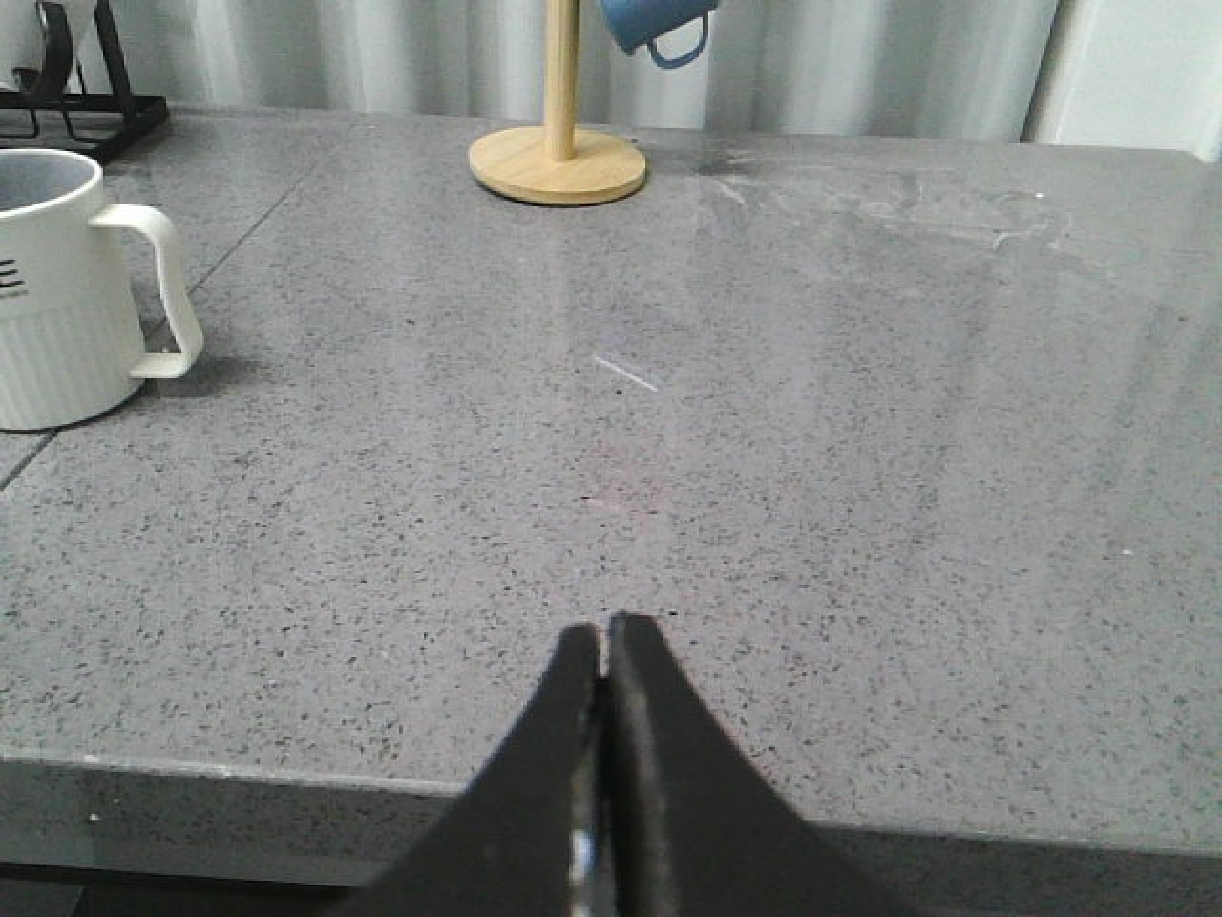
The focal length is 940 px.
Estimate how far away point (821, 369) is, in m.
0.466
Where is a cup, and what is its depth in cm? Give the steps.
Pixel: (73, 358)
Endpoints: (101, 170), (101, 411)
Size in the image = 411 - 170 = 241 px
Real size: about 10.1 cm
Depth = focal length * real size / size in the image = 940 * 10.1 / 241 = 39.4 cm
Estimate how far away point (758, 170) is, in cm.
70.6
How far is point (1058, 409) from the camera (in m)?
0.443
